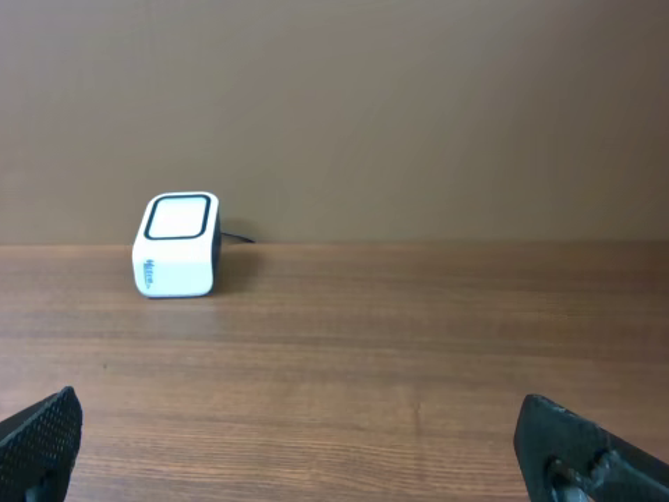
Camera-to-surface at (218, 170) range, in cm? 60.3 centimetres
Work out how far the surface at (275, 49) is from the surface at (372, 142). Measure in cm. 16.6 centimetres
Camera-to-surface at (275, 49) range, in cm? 53.8 centimetres
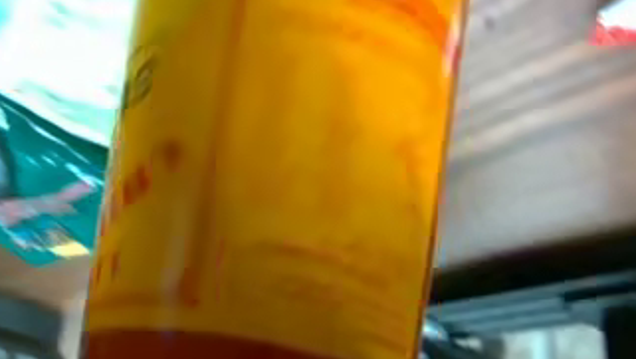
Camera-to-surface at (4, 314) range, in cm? 50.6 centimetres
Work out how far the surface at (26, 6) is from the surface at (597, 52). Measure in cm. 16.5 centimetres
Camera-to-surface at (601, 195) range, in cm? 27.9 centimetres
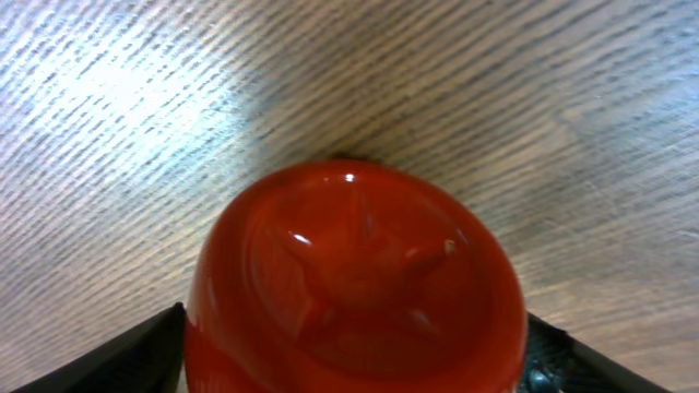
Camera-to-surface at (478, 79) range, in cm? 7.5 centimetres
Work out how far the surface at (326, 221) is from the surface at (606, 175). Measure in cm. 6.9 centimetres
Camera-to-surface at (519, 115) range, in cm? 7.9 centimetres
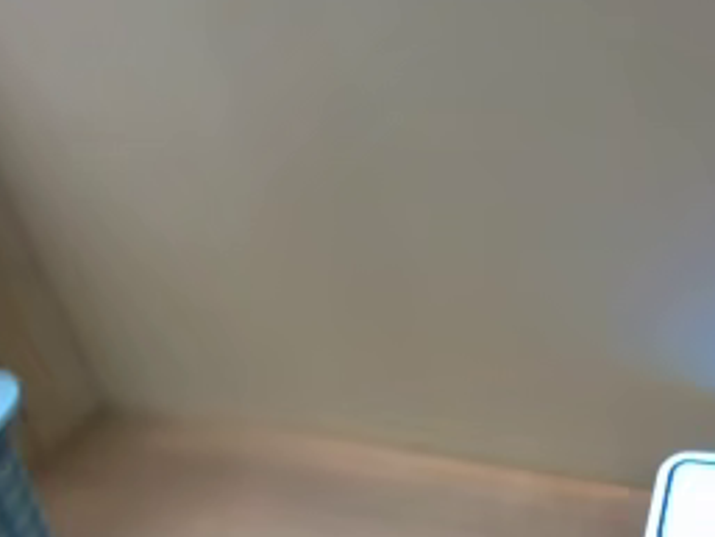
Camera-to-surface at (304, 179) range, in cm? 85.4 centimetres
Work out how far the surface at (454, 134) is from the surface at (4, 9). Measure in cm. 50.9 centimetres
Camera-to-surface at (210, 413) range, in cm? 113.2 centimetres
